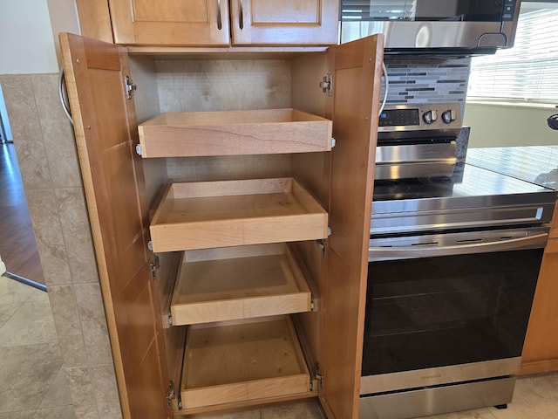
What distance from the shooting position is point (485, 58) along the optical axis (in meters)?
3.85

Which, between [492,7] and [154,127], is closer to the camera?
[154,127]

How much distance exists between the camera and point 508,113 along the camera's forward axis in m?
3.39

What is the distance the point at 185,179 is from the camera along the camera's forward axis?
66.6 inches

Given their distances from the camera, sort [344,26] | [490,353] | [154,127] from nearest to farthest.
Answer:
1. [154,127]
2. [344,26]
3. [490,353]

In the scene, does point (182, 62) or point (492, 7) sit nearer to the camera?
point (492, 7)

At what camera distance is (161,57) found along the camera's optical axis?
137 centimetres

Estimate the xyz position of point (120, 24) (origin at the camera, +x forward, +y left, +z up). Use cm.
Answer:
(100, 43, 51)

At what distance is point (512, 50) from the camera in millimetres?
3494

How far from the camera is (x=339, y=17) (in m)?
1.15

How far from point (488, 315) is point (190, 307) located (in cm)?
115

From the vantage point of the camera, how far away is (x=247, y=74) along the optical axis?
160 cm

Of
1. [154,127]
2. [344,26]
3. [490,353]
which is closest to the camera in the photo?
[154,127]

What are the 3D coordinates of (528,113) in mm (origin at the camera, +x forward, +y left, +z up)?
(3176, -2185, 835)

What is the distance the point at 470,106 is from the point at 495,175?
9.24ft

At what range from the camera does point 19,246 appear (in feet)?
10.5

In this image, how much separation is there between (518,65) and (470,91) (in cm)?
77

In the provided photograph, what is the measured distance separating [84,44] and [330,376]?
4.37 ft

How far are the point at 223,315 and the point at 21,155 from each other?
0.83 metres

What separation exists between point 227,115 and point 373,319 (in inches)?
38.5

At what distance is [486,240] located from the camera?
129 centimetres

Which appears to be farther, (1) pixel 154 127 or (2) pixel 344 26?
(2) pixel 344 26

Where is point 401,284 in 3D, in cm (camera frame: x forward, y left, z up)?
(129, -44, -27)
